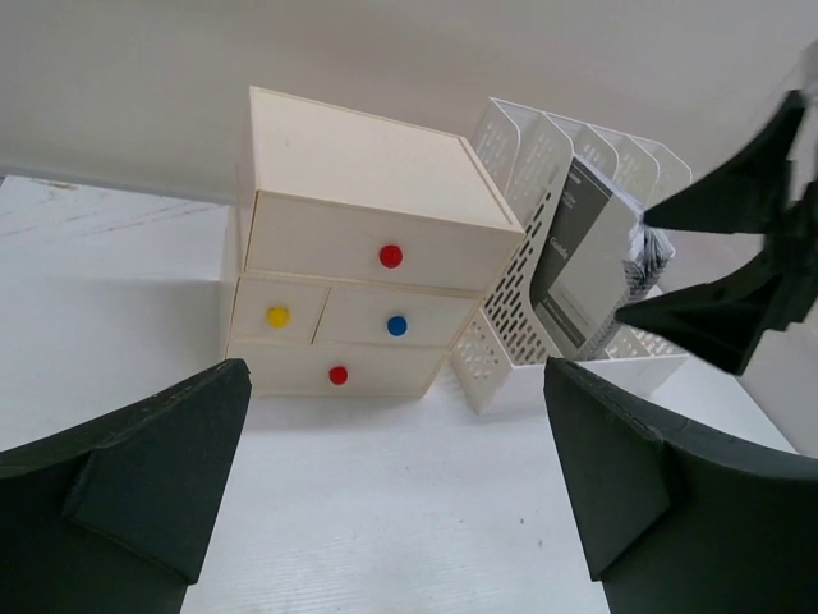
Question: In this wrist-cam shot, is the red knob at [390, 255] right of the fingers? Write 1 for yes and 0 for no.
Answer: 0

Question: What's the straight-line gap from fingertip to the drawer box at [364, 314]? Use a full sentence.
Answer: Measured at the fingertips, my distance to the drawer box at [364, 314] is 12 inches.

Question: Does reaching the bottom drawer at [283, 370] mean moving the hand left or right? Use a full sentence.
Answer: Compared with the jaws, the bottom drawer is off to the left.

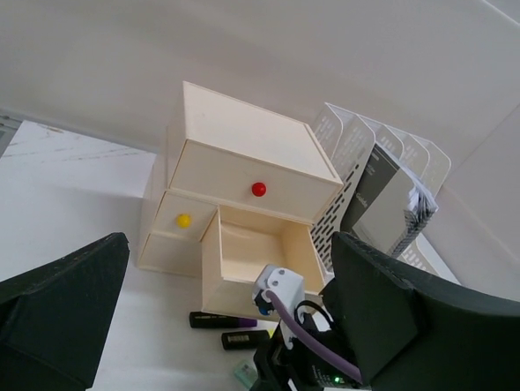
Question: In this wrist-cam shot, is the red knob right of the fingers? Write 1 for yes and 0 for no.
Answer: 1

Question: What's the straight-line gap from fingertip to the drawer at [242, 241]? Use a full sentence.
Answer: Measured at the fingertips, my distance to the drawer at [242, 241] is 15 inches.

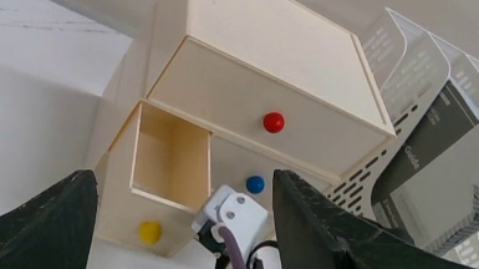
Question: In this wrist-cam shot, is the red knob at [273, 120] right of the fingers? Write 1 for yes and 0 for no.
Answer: 1

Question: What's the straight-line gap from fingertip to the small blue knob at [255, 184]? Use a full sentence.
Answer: Measured at the fingertips, my distance to the small blue knob at [255, 184] is 14 inches.

